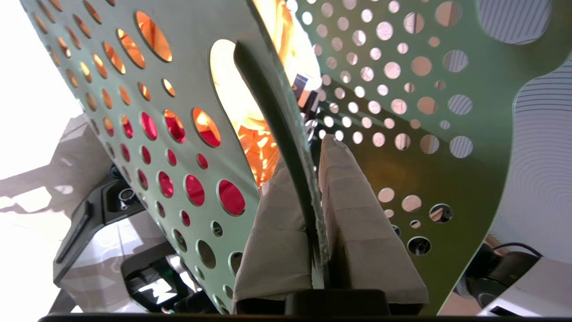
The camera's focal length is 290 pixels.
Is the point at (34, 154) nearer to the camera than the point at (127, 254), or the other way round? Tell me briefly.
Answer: Going with the point at (127, 254).
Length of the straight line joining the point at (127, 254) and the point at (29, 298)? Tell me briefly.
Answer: Approximately 522 millimeters.
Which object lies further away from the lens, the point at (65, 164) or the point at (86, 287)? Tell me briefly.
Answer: The point at (65, 164).
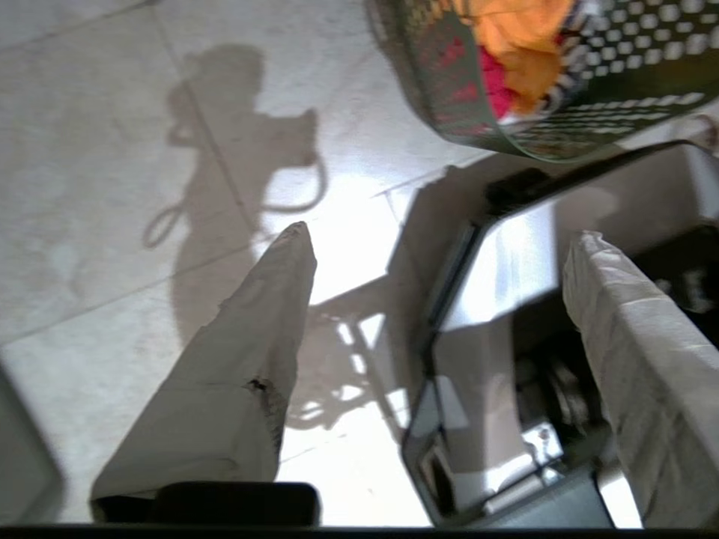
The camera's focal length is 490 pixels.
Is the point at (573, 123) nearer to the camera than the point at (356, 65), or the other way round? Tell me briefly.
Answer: Going with the point at (573, 123).
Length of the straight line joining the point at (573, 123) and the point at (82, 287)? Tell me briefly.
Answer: Approximately 695 millimeters.
